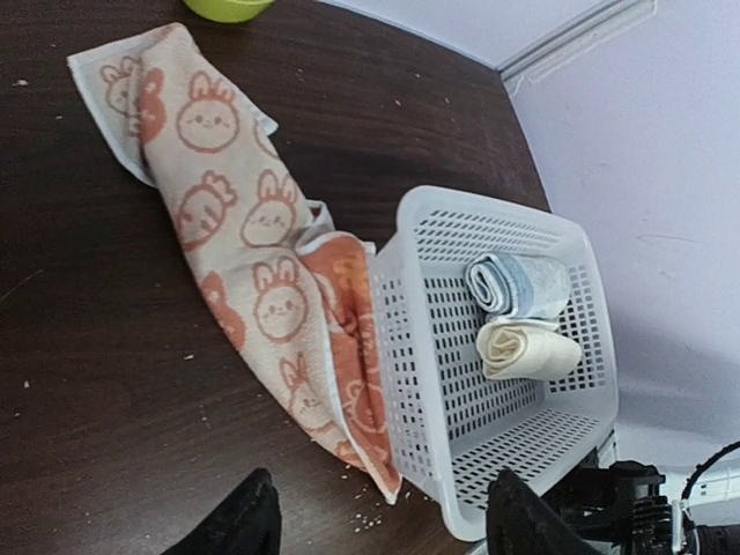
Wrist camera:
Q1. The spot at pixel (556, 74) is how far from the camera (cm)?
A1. Roughly 65.3 cm

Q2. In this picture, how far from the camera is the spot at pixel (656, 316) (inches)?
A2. Roughly 22.1 in

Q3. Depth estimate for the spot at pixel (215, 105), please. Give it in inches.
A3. Roughly 9.9 in

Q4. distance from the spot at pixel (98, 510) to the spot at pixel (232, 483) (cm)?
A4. Roughly 10.2 cm

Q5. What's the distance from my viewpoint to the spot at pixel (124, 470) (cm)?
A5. Roughly 20.4 cm

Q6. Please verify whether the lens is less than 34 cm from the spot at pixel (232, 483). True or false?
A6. True

